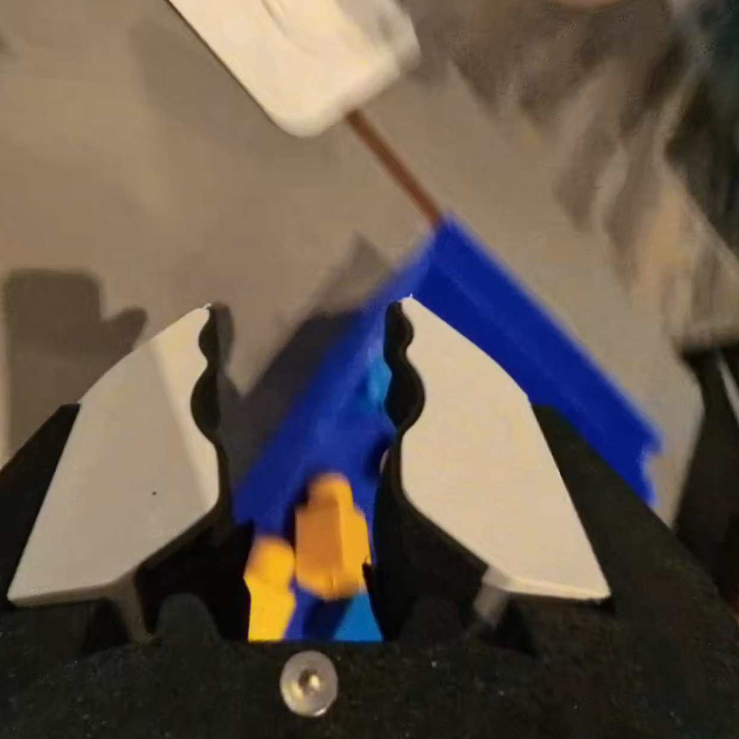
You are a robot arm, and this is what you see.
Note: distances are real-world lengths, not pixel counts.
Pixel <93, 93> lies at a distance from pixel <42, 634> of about 34.2 cm.
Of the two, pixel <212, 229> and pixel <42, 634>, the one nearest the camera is pixel <42, 634>.
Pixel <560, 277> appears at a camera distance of 51.8 cm.
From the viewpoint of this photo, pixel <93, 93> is 28.2 cm away.
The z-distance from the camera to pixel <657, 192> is 228.2 cm.
